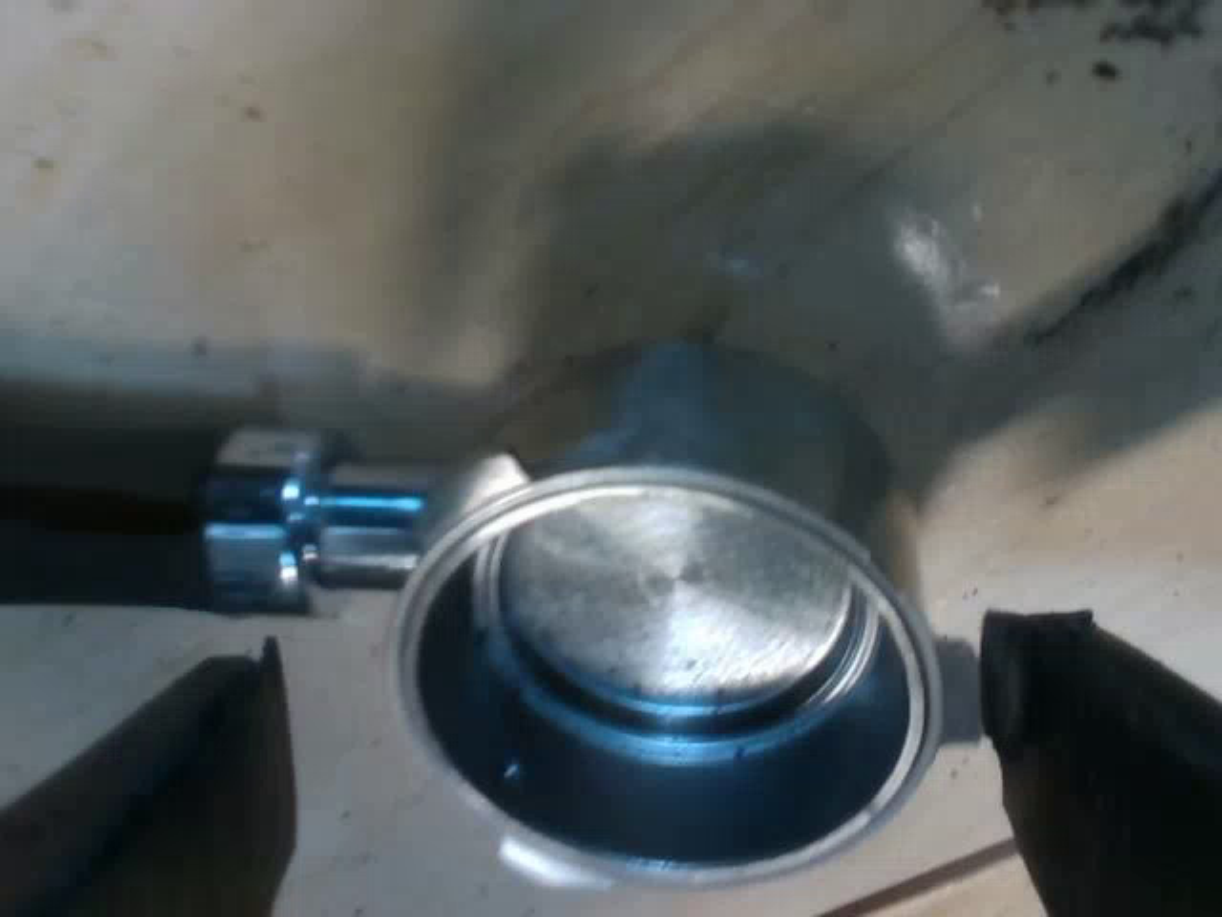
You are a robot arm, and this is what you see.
Across, is the round shiny metal holder bigger than 90mm? (Y/N)
N
Give the depth of the round shiny metal holder relative to the camera. Answer in a sentence.
It's about 143mm away.
